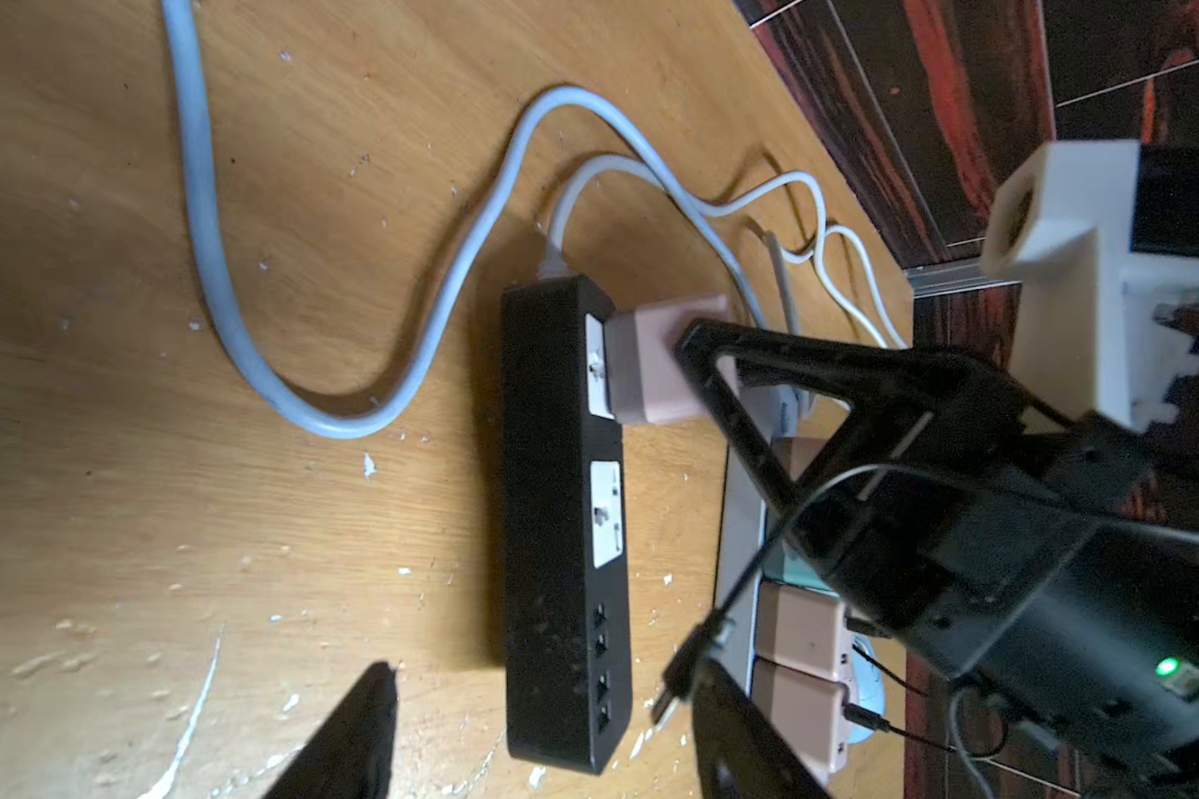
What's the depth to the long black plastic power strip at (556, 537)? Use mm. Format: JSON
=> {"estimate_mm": 171}
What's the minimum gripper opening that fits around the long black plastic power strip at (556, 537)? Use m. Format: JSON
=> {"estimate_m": 0.047}
